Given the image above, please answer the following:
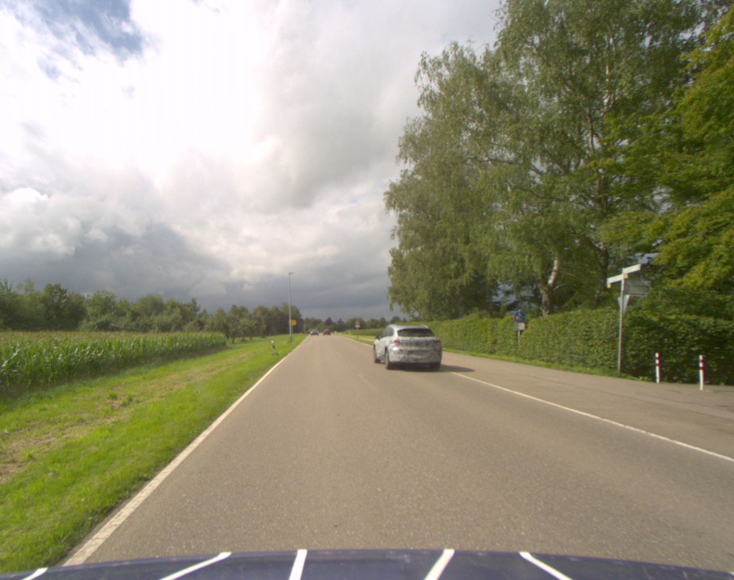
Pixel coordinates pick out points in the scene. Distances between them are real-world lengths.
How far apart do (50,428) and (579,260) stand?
71.4ft

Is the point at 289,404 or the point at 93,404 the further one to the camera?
the point at 93,404

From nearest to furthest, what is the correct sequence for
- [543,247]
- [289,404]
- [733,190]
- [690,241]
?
[289,404]
[690,241]
[733,190]
[543,247]

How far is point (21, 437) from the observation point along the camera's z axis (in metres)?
7.05

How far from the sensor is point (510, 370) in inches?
723

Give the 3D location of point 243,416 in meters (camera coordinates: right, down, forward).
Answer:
(-2.42, 2.47, 7.98)

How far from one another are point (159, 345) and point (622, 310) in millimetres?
22528

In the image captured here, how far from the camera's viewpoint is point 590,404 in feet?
32.6

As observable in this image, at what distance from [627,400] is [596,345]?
22.8 ft

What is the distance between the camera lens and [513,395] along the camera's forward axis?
35.7 ft

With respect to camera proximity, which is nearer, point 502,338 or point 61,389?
point 61,389

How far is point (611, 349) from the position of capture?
1677cm

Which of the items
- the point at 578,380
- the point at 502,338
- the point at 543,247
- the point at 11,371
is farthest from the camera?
the point at 502,338

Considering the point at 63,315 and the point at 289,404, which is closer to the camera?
the point at 289,404

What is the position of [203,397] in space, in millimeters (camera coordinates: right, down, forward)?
(-4248, 2777, 10470)

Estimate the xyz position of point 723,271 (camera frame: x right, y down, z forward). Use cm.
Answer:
(660, -27, 940)

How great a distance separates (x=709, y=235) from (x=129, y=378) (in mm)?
17292

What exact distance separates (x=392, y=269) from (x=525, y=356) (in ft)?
85.1

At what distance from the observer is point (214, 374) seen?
16.2 m

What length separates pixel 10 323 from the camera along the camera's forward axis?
5582 cm

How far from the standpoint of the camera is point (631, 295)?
16.9m

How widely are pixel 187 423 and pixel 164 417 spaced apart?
140 cm

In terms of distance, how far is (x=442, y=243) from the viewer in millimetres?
38718
